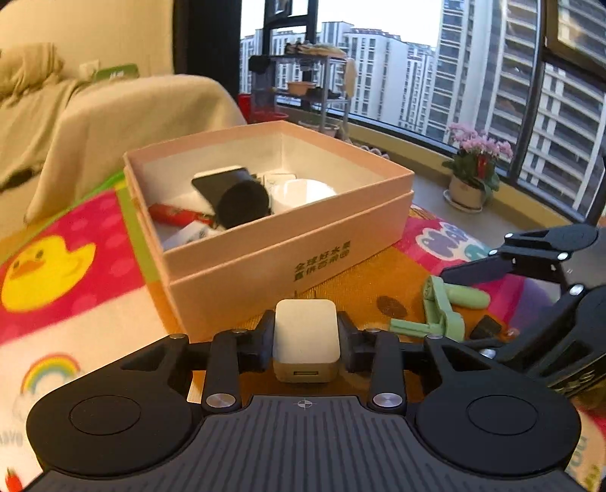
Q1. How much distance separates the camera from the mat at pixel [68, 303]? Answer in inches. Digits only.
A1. 6.5

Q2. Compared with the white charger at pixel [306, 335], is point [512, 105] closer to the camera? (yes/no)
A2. no

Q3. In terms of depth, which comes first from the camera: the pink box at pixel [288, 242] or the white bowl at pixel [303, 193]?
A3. pink box

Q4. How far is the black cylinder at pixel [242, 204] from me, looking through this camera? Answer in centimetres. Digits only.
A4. 22.7

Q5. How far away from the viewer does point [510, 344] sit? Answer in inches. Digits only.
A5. 3.8

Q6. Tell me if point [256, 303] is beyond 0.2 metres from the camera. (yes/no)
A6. no

